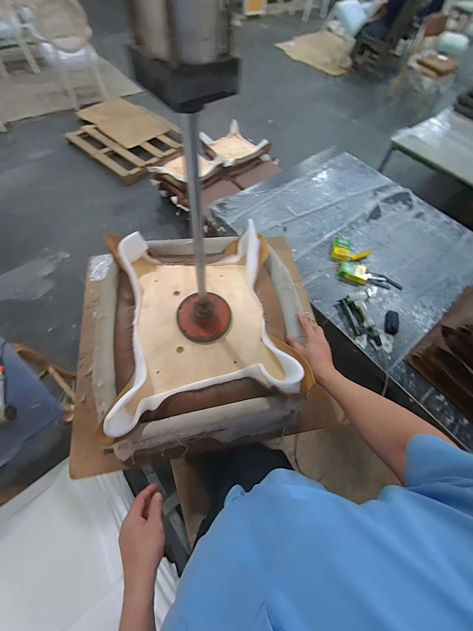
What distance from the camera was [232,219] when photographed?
1.34 metres

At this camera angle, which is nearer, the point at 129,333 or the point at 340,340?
the point at 129,333

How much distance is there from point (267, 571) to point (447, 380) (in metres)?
0.98

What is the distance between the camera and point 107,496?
1.02 meters

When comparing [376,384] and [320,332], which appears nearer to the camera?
[320,332]

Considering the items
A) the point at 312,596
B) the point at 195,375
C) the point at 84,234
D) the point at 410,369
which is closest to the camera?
the point at 312,596

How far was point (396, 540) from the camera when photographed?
0.20 m

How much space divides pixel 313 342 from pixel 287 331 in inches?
3.61

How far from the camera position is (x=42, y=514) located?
1048mm

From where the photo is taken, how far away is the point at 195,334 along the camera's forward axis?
668mm

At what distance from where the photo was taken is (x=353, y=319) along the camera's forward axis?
110.2 centimetres

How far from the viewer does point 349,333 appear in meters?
1.10

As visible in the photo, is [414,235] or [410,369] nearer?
[410,369]

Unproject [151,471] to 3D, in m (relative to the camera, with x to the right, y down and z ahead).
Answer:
(-0.451, 0.833, 1.374)

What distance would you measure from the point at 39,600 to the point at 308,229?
6.205 feet

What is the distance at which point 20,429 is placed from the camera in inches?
35.34

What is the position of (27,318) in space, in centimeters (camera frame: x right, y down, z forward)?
(-152.8, 1.9, 189.1)

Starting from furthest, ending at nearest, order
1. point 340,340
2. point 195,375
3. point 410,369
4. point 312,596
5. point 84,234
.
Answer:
point 84,234 → point 340,340 → point 410,369 → point 195,375 → point 312,596

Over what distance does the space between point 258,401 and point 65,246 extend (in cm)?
223.3

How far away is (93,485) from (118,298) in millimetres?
814

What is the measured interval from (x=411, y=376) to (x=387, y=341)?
0.512ft

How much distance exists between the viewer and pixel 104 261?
82.5 cm

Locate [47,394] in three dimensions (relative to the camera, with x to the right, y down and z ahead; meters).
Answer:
(-0.732, 0.307, 0.997)
